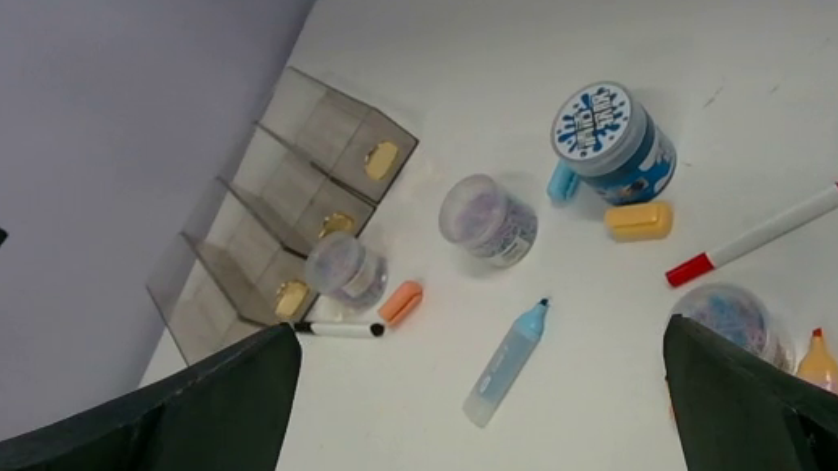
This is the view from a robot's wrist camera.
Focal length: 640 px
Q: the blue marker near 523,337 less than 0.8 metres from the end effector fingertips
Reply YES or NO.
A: YES
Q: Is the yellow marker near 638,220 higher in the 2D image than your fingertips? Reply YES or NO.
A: YES
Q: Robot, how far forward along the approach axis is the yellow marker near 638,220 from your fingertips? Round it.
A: ~0.22 metres
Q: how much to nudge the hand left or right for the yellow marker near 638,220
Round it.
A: 0.10 metres right
